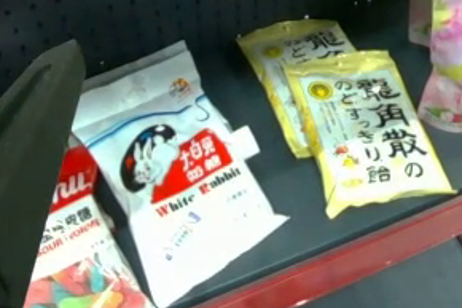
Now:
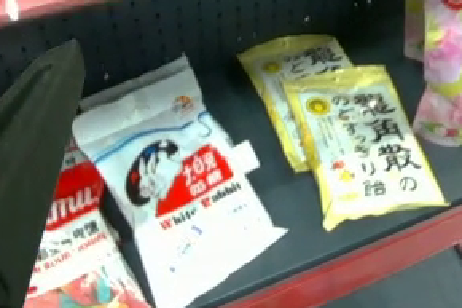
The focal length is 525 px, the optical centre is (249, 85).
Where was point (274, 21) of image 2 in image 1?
[275, 4]
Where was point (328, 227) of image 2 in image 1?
[331, 214]
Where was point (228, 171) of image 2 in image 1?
[227, 156]
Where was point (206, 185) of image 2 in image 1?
[204, 171]
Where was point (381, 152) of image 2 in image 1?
[386, 137]
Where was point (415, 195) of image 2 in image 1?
[420, 182]
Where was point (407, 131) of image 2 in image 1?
[412, 117]
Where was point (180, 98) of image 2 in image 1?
[178, 81]
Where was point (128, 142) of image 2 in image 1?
[123, 127]
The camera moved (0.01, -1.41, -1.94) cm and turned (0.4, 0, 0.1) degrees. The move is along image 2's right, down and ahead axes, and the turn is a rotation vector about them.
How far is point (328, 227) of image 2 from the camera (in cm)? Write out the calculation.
Same point in image 1: (331, 214)
Lens distortion: small
Without the rotation = (331, 214) rotated by (-0.4, 0, -0.1) degrees = (331, 218)
Shift in y = 218 - 227 = -9 px, too small to triangulate
Estimated depth ≈ 52.0 cm
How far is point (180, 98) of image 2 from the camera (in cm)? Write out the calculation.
Same point in image 1: (178, 81)
Lens distortion: small
Without the rotation = (178, 81) rotated by (-0.4, 0, -0.1) degrees = (178, 85)
Shift in y = 85 - 98 = -13 px
Pixels from centre = 85 - 85 = 0 px
Depth = (focal length · move down - pixels from centre · move ahead) / shift = (525 · (-1.41) - 0 · (-1.94)) / (-13) = (-740.25 - 0) / (-13) = -740.25 / (-13) = 56.9 cm
